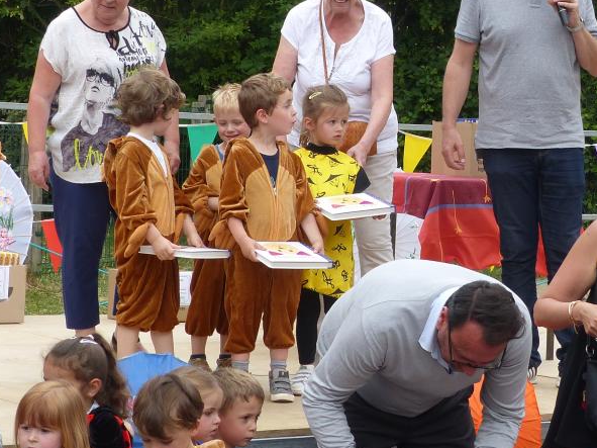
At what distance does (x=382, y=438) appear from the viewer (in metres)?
4.15

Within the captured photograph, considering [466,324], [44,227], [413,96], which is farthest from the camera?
[413,96]

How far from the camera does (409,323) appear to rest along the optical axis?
377 cm

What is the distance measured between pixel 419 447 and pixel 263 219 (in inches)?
45.0

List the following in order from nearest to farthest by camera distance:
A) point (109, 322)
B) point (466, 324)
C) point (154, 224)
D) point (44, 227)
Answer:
point (466, 324) < point (154, 224) < point (109, 322) < point (44, 227)

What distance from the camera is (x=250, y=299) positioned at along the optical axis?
5.07 m

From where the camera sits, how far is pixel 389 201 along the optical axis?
5.67 m

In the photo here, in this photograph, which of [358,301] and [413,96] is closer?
[358,301]

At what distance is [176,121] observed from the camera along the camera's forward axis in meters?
5.15

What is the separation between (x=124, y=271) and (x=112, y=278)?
2781mm

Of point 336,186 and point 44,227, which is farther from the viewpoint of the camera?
point 44,227

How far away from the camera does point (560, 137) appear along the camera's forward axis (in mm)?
5267

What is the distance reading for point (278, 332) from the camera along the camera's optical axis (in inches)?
201

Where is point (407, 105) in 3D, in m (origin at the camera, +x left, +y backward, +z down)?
(-1.14, -14.90, -1.24)

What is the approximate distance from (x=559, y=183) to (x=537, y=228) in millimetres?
217

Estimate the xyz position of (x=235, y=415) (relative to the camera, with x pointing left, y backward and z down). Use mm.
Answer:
(182, -4255, 558)

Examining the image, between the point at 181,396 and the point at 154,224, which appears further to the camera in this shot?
the point at 154,224

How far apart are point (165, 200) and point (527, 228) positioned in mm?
1385

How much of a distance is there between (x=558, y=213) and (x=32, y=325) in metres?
3.41

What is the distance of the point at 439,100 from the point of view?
47.9ft

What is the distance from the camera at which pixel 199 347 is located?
214 inches

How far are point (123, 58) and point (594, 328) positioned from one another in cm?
199

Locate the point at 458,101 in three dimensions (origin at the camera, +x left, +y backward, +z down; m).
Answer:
(-0.63, -5.55, -0.48)
